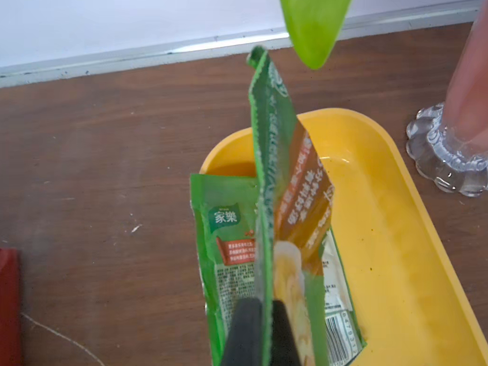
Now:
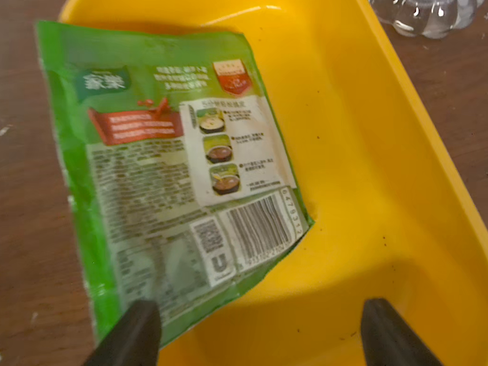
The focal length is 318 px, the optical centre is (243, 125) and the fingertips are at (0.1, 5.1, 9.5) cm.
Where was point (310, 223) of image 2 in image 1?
[363, 345]
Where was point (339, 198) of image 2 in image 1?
[387, 326]
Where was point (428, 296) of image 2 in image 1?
out of view
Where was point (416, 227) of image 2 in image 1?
[451, 365]
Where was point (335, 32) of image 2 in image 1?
[388, 193]
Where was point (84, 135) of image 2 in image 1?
[213, 257]
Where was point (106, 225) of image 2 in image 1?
[227, 330]
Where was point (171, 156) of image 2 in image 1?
[267, 280]
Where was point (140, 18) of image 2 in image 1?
[245, 163]
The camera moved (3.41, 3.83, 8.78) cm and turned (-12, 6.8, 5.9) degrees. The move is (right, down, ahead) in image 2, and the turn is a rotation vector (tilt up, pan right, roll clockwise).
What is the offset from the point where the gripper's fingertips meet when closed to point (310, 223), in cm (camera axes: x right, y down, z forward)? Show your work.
Match in image 1: (363, 345)
Lens distortion: small, but non-square pixels can throw off triangulation
Estimated depth ≈ 19.5 cm
Right of the camera ≈ 4.1 cm
Down from the camera ≈ 5.6 cm
Offset = (right, down, depth) − fingertips = (4.1, 5.6, 19.5) − (0.1, 5.1, 9.5) = (4.0, 0.5, 10.0) cm
Between the fingers? no
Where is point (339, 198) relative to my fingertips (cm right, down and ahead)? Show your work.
Match in image 1: (387, 326)
Lens distortion: small, but non-square pixels can throw off triangulation
Estimated depth ≈ 20.5 cm
Right of the camera ≈ 6.2 cm
Down from the camera ≈ 4.4 cm
Offset = (right, down, depth) − fingertips = (6.2, 4.4, 20.5) − (0.1, 5.1, 9.5) = (6.1, -0.7, 11.0) cm
Between the fingers? no
